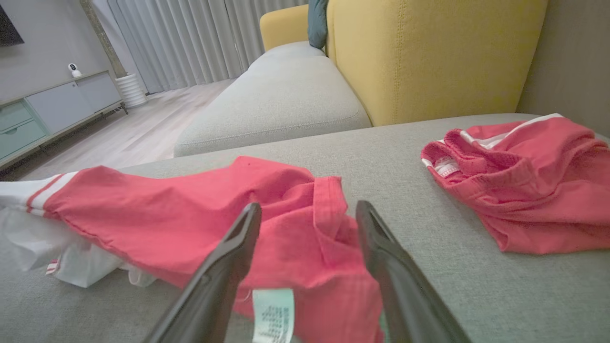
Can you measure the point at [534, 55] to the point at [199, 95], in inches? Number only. 122.3
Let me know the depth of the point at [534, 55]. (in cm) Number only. 45.8
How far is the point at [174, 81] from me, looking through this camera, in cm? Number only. 353.9
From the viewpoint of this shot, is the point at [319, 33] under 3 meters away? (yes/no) Yes
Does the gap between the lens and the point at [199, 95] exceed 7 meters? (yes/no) No
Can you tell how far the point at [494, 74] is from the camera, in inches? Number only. 18.3
